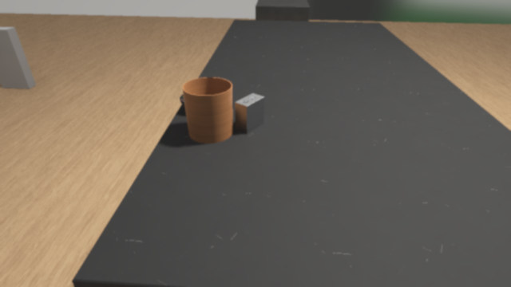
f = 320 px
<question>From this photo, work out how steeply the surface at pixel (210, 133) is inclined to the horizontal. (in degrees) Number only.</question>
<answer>88</answer>
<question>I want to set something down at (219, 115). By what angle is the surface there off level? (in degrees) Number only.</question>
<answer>88</answer>
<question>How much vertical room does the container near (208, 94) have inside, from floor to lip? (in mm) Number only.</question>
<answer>112</answer>
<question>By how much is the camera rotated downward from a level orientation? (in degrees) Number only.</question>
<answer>32</answer>
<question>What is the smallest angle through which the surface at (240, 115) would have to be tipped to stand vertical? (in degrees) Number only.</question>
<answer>0</answer>
